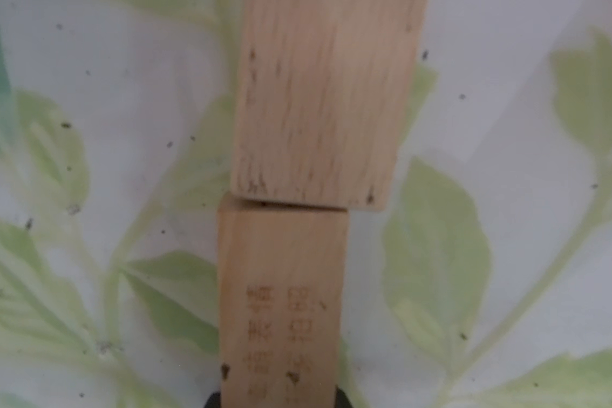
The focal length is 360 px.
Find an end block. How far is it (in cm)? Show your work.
Pixel: (281, 321)
Edge pixels: (222, 360), (338, 368)
Size in pixels = sqrt((338 - 222)**2 + (368 - 360)**2) = 116 px
Actual size ~ 2.4 cm
Distance from the camera = focal length * actual size / size in pixels = 360 * 2.4 / 116 = 7.4 cm
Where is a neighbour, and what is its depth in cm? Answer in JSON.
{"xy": [328, 52], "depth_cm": 5.9}
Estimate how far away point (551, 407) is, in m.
0.099
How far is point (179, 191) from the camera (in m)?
0.080
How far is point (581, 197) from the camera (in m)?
0.083
